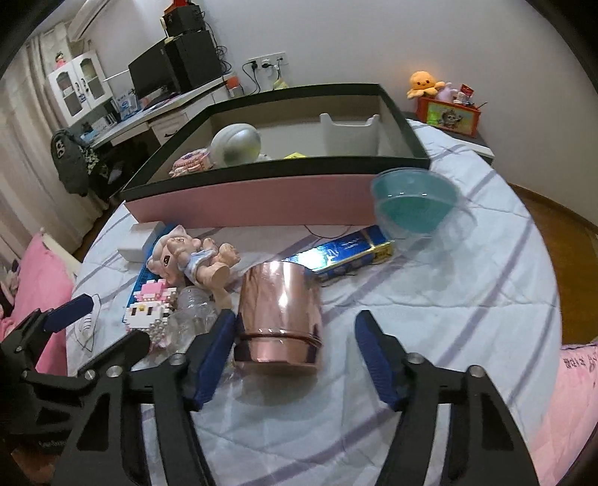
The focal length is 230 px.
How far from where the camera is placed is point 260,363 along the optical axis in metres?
0.094

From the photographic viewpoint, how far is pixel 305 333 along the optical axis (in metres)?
0.100

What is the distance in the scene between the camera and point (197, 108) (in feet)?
3.134

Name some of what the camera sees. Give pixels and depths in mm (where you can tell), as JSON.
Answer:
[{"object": "clear glass bottle", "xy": [194, 314]}, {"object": "rose-gold metallic cup", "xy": [280, 314], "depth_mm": 102}, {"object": "white holder", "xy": [349, 133], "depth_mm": 170}, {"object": "pale round sphere", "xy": [235, 144], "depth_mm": 166}, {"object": "flat blue-and-gold packet", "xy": [347, 254], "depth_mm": 145}]

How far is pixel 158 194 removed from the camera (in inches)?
7.04

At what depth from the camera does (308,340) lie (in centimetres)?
10.0

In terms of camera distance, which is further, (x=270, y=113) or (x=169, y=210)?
(x=270, y=113)

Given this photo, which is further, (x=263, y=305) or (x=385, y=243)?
(x=385, y=243)

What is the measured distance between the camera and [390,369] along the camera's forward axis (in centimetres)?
6.9

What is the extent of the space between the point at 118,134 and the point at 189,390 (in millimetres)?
1760

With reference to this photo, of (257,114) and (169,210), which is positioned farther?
(257,114)

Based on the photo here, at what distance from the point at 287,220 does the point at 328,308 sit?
7.9cm

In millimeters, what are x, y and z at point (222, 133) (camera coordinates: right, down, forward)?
(-61, -104, 168)

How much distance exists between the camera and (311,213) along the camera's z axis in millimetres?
172

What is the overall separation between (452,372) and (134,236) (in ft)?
0.868

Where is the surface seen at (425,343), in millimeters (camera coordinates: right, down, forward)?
(75, 50, 110)

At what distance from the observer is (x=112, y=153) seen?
125.0cm

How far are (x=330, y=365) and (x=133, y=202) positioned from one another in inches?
9.08
